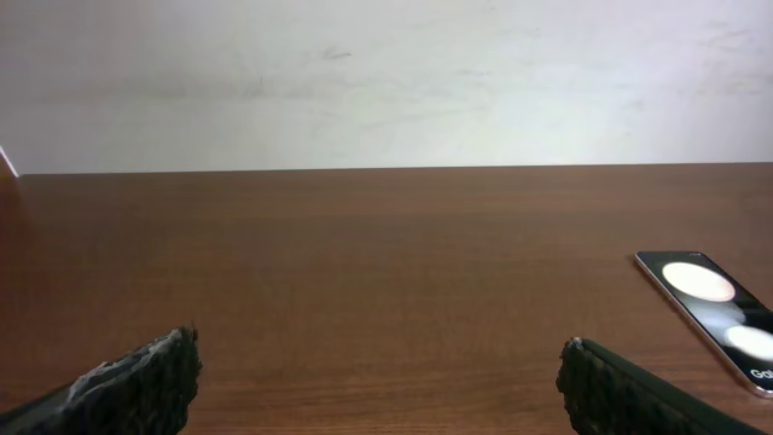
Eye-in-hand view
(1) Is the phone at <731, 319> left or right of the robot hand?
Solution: right
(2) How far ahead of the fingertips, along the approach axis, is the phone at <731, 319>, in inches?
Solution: 7.5 in
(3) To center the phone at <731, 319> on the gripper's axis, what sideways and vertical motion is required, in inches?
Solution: right: 11.6 in and down: 6.0 in
